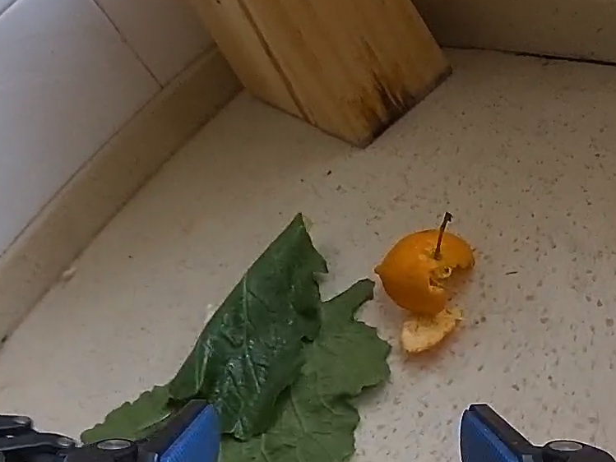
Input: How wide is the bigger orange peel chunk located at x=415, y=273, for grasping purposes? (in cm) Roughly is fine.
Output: Approximately 3 centimeters
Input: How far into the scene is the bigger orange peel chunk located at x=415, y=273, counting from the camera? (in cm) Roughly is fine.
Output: Approximately 23 centimeters
